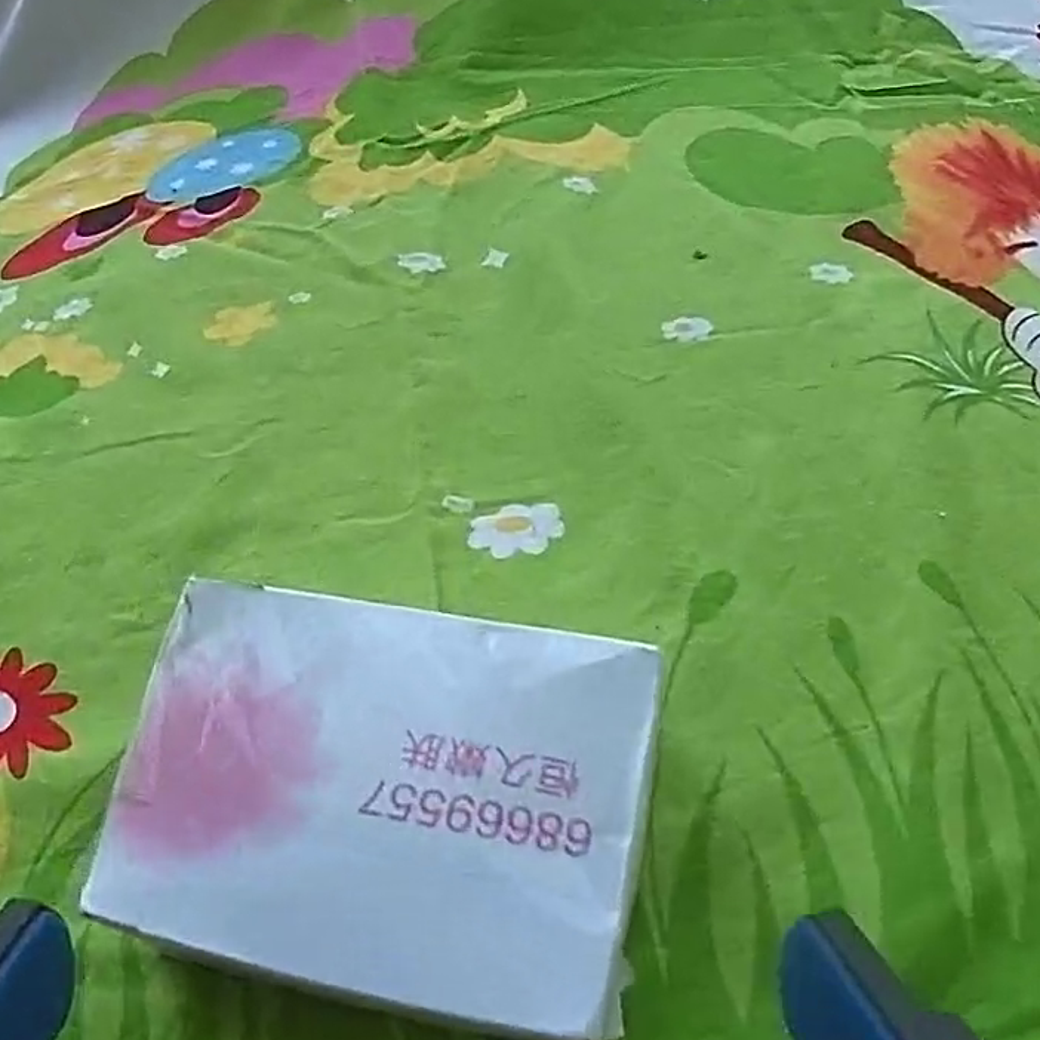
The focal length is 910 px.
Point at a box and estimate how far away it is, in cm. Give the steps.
Pixel: (360, 802)
Opposite edges: (345, 995), (407, 608)
Span in the image = √((407 − 345)² + (995 − 608)²) = 392 px
Real span ≈ 6.4 cm
Distance from the camera = focal length × real span ÷ span in the image = 910 × 6.4 ÷ 392 = 14.9 cm
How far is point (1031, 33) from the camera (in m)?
0.256
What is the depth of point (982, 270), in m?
0.217
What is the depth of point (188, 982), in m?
0.166
